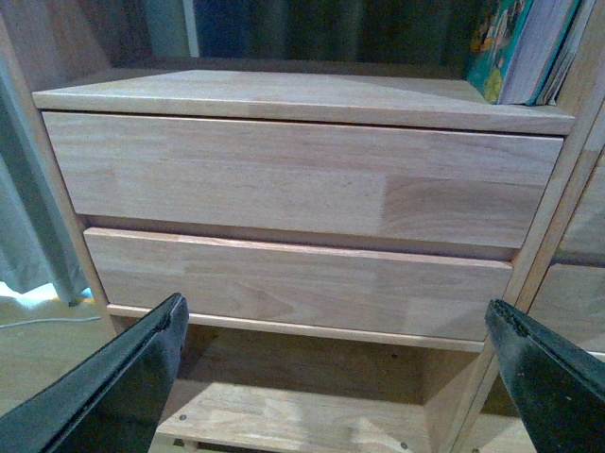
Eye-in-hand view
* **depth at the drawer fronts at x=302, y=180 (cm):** 41.7
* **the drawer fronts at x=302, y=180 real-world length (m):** 0.549
